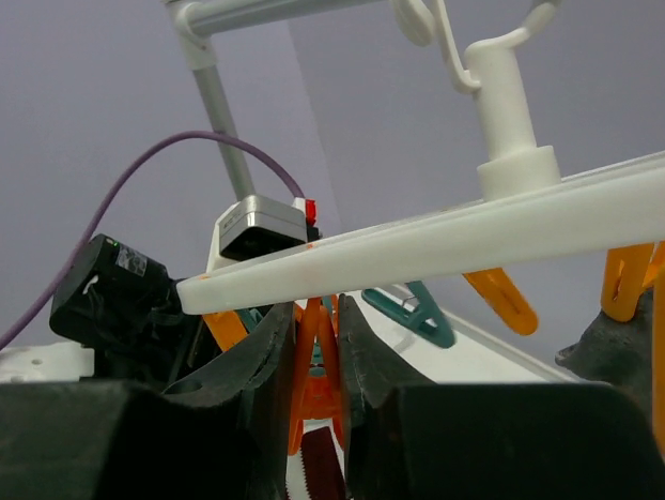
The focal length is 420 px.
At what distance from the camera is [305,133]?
0.72 meters

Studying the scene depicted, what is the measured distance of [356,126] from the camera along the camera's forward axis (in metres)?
0.72

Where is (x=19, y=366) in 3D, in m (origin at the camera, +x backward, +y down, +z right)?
(-0.280, 0.078, -0.210)

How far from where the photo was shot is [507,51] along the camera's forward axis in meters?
0.15

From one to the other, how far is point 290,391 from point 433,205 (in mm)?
584

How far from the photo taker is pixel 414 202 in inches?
27.34

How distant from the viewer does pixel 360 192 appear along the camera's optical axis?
2.664 feet

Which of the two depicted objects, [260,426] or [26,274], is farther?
[26,274]

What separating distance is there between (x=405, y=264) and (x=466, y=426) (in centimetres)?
8.4

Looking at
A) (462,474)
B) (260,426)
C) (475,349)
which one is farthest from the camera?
(475,349)

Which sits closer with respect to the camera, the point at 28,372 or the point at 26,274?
the point at 28,372

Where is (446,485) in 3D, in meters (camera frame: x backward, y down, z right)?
(-0.029, 0.016, 0.008)

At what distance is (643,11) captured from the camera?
33.3 cm

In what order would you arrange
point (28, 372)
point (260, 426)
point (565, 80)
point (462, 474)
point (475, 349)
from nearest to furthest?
point (462, 474) → point (260, 426) → point (28, 372) → point (565, 80) → point (475, 349)

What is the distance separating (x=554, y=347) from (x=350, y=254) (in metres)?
0.57

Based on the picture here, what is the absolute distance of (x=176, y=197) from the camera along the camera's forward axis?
0.64 metres

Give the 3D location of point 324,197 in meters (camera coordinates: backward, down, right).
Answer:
(-0.796, -0.098, -0.015)

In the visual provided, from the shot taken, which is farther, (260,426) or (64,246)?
(64,246)

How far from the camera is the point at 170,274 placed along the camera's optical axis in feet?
2.23

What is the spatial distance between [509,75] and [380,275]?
8.8 cm

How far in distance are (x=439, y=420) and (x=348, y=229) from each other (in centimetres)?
82.4

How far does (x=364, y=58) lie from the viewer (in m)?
0.62

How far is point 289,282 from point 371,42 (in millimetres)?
548
